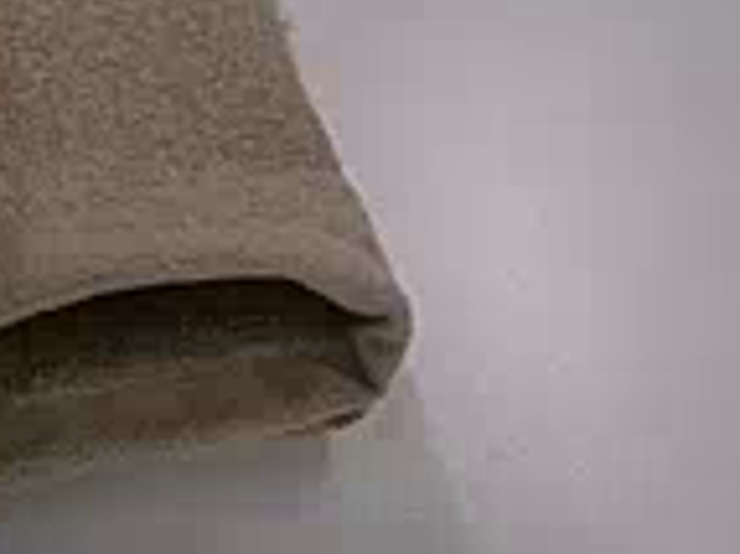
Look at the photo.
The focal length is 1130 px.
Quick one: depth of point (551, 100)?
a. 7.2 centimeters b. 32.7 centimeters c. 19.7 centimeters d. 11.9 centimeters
b
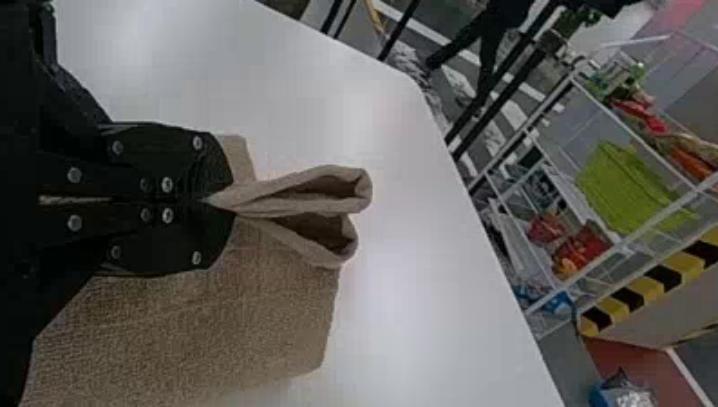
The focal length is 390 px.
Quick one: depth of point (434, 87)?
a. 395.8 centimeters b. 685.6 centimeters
a
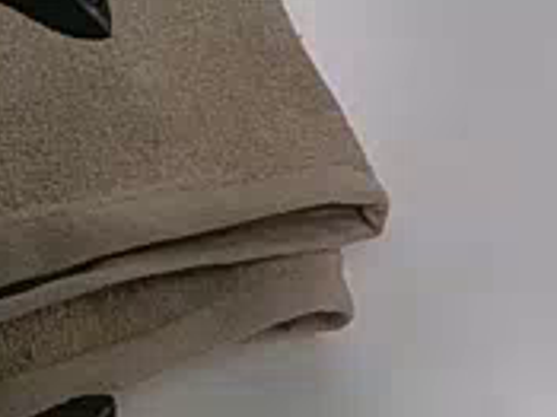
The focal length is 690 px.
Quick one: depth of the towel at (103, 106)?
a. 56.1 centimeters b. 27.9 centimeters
b
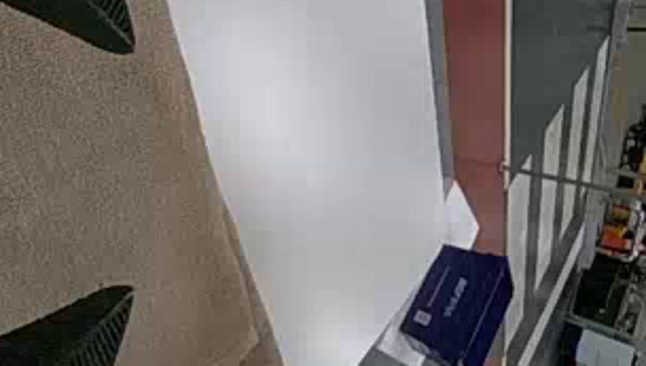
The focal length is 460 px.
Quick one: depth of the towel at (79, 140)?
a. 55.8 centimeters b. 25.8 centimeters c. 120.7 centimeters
b
